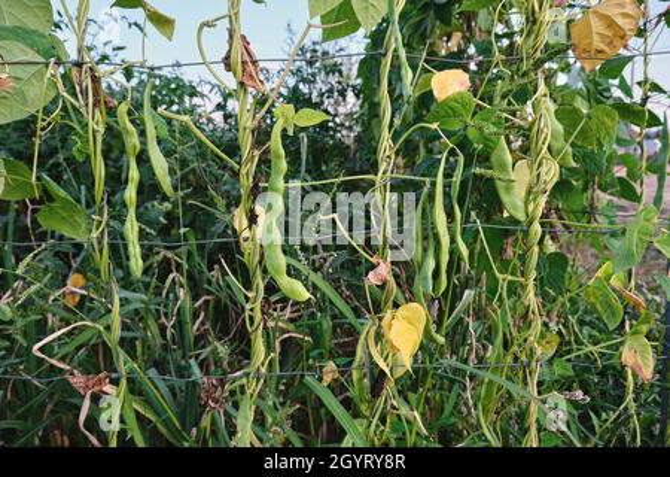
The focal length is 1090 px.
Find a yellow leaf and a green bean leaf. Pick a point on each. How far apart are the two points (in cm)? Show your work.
Yellow leaf: at (377, 354), depth ~ 95.4 cm
Green bean leaf: at (63, 213), depth ~ 100.0 cm
Difference across the image ~ 31.1 cm
Depth difference = 100.0 - 95.4 = 4.6 cm
Total distance = sqrt(difference across the image**2 + depth difference**2) = sqrt(31.1**2 + 4.6**2) = 31.4 cm
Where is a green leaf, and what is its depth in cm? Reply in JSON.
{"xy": [328, 292], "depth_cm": 116.0}
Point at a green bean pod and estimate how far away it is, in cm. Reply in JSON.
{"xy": [274, 218], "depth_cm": 90.9}
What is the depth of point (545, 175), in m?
1.00
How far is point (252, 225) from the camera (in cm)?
92.5
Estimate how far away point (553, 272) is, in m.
1.15
